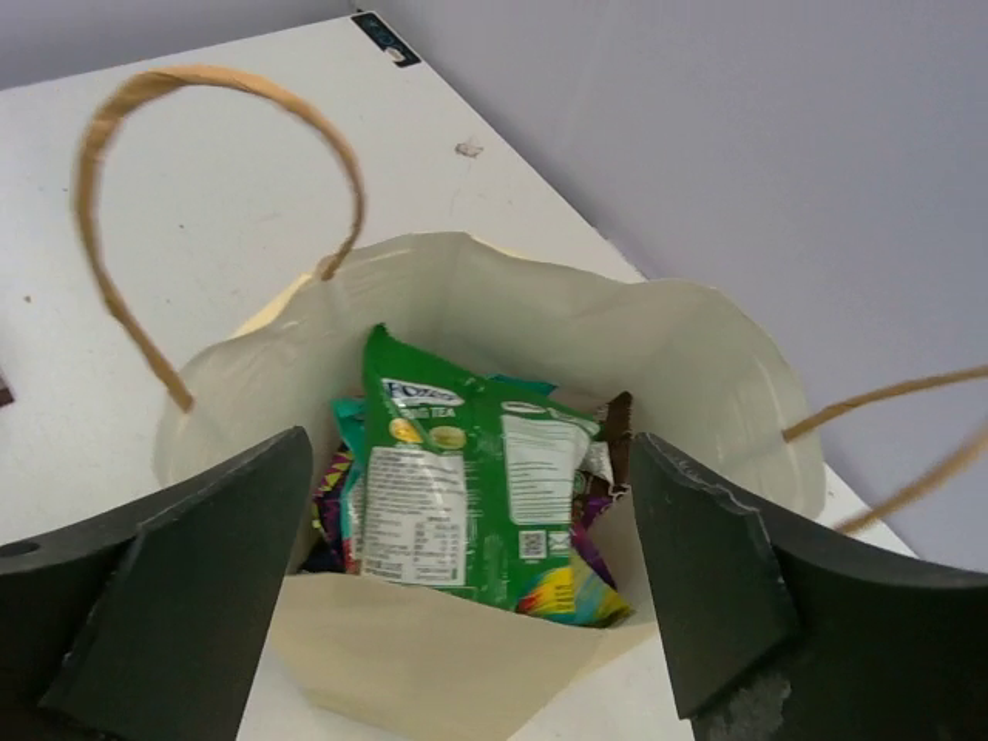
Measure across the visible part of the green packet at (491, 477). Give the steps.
Physical span ≈ 9.7 cm
Endpoints: (368, 449), (571, 496)
Apparent span = √((571 − 368)² + (496 − 449)²) = 208 px
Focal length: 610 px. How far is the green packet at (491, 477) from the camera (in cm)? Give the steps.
Distance = focal length × physical span ÷ apparent span = 610 × 9.7 ÷ 208 = 28.4 cm
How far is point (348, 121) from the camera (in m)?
0.661
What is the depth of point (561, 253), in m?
0.625
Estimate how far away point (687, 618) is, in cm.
10.8
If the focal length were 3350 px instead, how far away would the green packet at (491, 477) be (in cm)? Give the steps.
Distance = focal length × physical span ÷ apparent span = 3350 × 9.7 ÷ 208 = 156.2 cm
